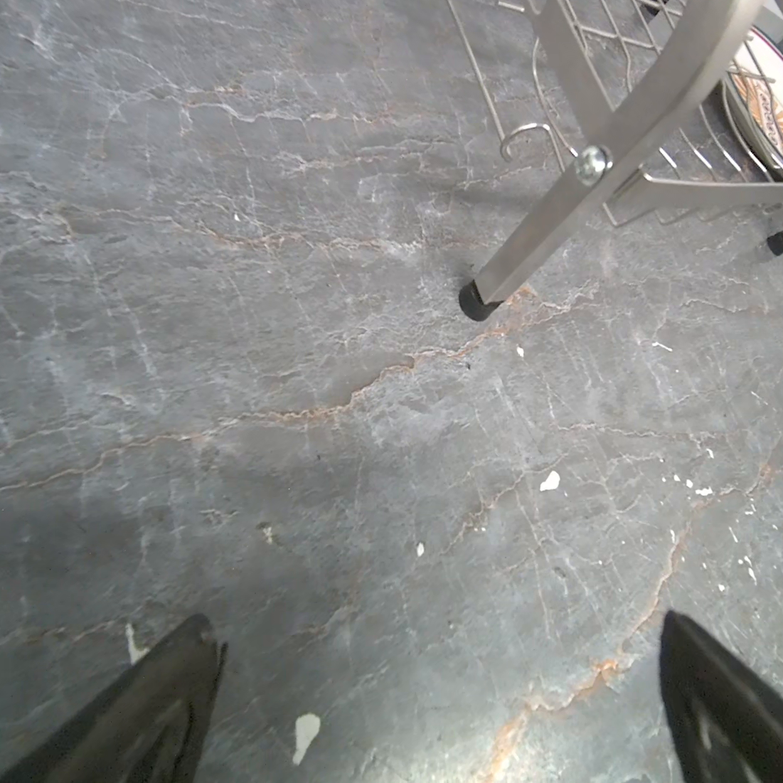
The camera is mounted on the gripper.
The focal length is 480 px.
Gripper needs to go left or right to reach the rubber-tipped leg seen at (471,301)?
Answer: I'm going with right.
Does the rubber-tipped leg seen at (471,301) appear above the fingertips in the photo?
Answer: Yes.
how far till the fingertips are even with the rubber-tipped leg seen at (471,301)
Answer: I'd say 13.4 cm.
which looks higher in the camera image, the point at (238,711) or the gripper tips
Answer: In the camera image, the gripper tips appear higher than the point at (238,711).
